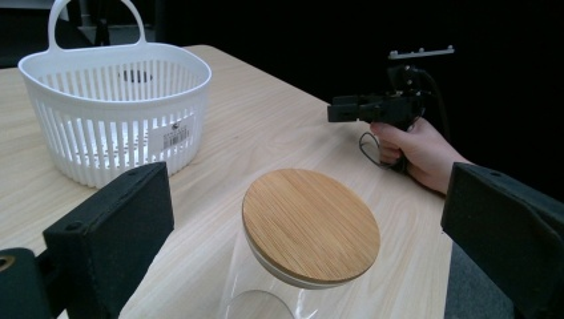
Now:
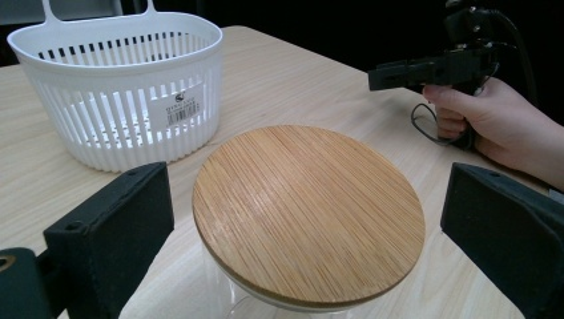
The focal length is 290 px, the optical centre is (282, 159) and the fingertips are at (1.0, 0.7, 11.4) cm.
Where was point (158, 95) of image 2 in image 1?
[159, 124]
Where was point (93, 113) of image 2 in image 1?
[89, 138]
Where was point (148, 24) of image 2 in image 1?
[138, 53]
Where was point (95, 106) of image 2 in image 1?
[92, 132]
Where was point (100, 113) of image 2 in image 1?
[95, 138]
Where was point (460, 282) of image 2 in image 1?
[395, 277]
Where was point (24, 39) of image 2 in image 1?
[31, 65]
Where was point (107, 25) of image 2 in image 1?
[102, 54]
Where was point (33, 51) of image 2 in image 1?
[37, 75]
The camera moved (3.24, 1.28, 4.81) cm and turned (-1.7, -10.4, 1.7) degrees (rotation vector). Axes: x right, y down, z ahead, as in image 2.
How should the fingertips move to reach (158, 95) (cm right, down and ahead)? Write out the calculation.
In image 1: (159, 124)
Lens distortion: small
Corrected for the turn = (159, 124) rotated by (1.7, 10.4, -1.7) degrees = (216, 120)
Shift in x = 216 - 158 = 58 px
Pixels from centre = 216 - 282 = -66 px
Depth = (focal length × move right - pixels from centre × move ahead) / shift = (290 × 3.24 - (-66) × 4.81) / 58 = (939.6 - (-317.46)) / 58 = 1257.06 / 58 = 21.7 cm
Right of the camera = (x - centre x) × depth / focal length = (158 - 282) × 21.7 / 290 = -9.3 cm
Down from the camera = (y - centre y) × depth / focal length = (95 - 159) × 21.7 / 290 = -4.8 cm
From the fingertips = (right, down, depth) - fingertips = (-9.3, -4.8, 21.7) - (1.0, 0.7, 11.4) = (-10.3, -5.5, 10.3) cm
Would closing now pinch that exact spot? no
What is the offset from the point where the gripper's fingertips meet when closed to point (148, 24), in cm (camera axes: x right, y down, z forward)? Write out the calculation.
In image 1: (138, 53)
Lens distortion: small
Corrected for the turn = (138, 53) rotated by (1.7, 10.4, -1.7) degrees = (195, 54)
Shift in x = 195 - 148 = 47 px
Pixels from centre = 195 - 282 = -87 px
Depth = (focal length × move right - pixels from centre × move ahead) / shift = (290 × 3.24 - (-87) × 4.81) / 47 = (939.6 - (-418.47)) / 47 = 1358.07 / 47 = 28.9 cm
Right of the camera ≈ -13.5 cm
Down from the camera ≈ -13.6 cm
From the fingertips = (right, down, depth) - fingertips = (-13.5, -13.6, 28.9) - (1.0, 0.7, 11.4) = (-14.5, -14.3, 17.5) cm
Would closing now pinch that exact spot? no
